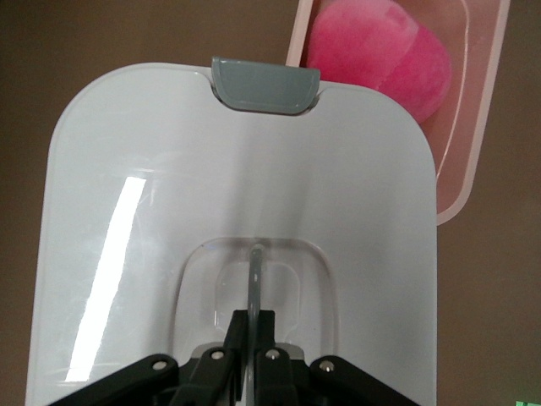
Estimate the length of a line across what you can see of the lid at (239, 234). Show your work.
Actual size ≈ 22.1 cm
Endpoints: (40, 234), (435, 234)
Apparent size = 435 − 40 = 395 px
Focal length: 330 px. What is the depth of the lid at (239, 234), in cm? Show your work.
Depth = focal length × actual size / apparent size = 330 × 22.1 / 395 = 18.5 cm
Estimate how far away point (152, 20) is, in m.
0.427
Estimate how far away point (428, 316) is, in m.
0.197
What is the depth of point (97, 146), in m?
0.173
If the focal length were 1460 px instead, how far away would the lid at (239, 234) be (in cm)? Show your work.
Depth = focal length × actual size / apparent size = 1460 × 22.1 / 395 = 81.7 cm
